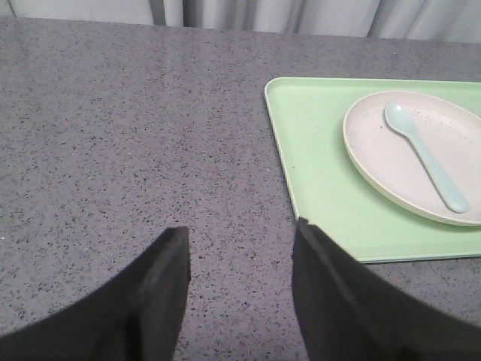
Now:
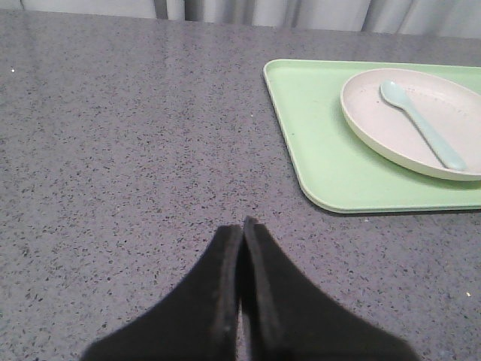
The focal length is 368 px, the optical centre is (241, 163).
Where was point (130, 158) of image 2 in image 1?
[126, 199]
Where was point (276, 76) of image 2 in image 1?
[277, 96]
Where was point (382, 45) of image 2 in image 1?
[389, 54]
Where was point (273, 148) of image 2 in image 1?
[273, 184]
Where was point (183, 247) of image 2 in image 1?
hidden
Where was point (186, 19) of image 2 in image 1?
[185, 25]
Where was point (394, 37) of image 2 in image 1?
[401, 44]
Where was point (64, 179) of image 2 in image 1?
[59, 226]
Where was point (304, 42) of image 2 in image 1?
[307, 52]
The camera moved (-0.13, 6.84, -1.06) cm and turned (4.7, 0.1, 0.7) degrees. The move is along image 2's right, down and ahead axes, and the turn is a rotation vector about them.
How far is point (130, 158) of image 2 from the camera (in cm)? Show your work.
Match in image 1: (126, 199)
Lens distortion: small
With the camera's turn undone = (126, 199) rotated by (-4.7, -0.1, -0.7) degrees = (125, 231)
Shift in y = 231 - 158 = 73 px
Pixels from centre = 231 - 163 = 68 px
Depth = (focal length × move down - pixels from centre × move ahead) / shift = (368 × 6.84 - 68 × (-1.06)) / 73 = (2517.12 - (-72.08)) / 73 = 2589.2 / 73 = 35.5 cm
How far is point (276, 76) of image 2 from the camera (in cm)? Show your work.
Match in image 1: (277, 96)
Lens distortion: small
With the camera's turn undone = (277, 96) rotated by (-4.7, -0.1, -0.7) degrees = (275, 126)
Shift in y = 126 - 76 = 50 px
Pixels from centre = 126 - 163 = -37 px
Depth = (focal length × move down - pixels from centre × move ahead) / shift = (368 × 6.84 - (-37) × (-1.06)) / 50 = (2517.12 - 39.22) / 50 = 2477.9 / 50 = 49.6 cm
